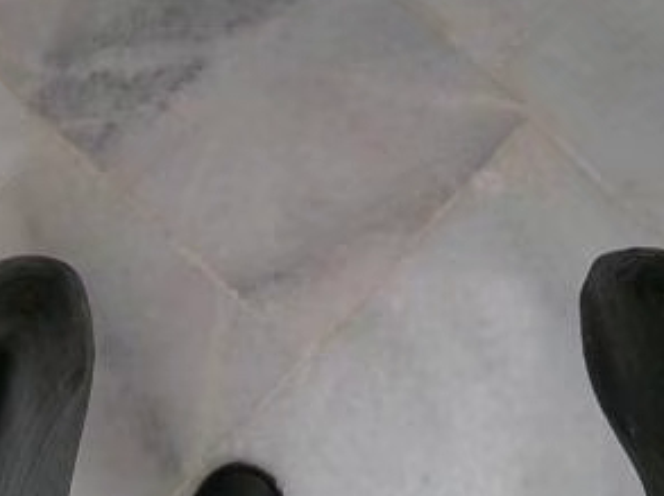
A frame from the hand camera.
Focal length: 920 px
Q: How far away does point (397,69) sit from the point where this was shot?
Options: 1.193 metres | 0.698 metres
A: 0.698 metres
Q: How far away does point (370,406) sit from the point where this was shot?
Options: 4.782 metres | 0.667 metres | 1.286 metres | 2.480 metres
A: 0.667 metres
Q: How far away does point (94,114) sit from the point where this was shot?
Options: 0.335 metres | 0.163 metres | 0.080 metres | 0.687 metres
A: 0.687 metres
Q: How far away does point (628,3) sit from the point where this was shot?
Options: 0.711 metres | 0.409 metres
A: 0.711 metres
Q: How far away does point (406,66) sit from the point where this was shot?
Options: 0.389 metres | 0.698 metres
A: 0.698 metres
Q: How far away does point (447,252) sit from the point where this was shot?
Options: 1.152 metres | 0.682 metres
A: 0.682 metres
